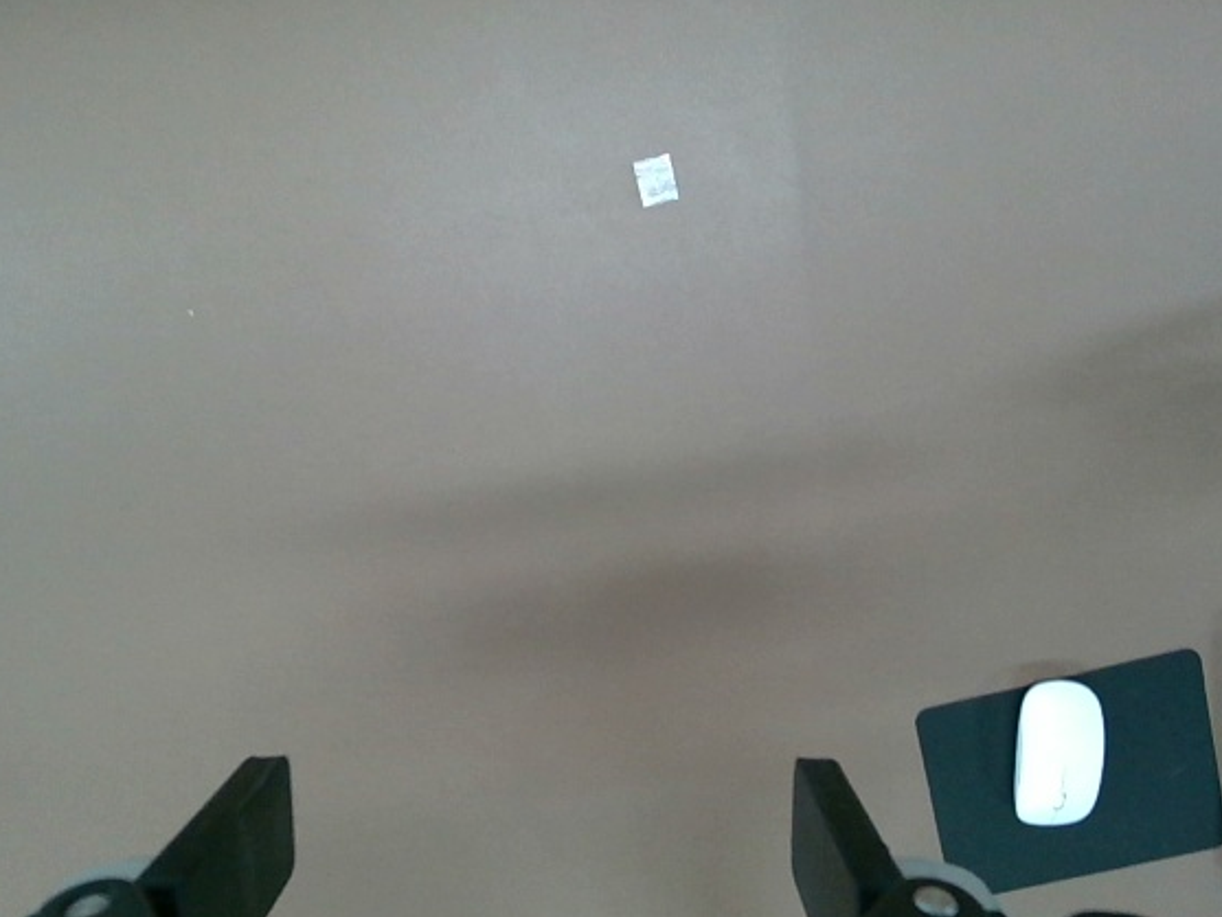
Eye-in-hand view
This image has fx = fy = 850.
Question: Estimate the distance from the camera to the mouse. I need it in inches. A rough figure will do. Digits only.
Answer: 24

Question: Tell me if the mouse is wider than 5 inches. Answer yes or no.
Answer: No

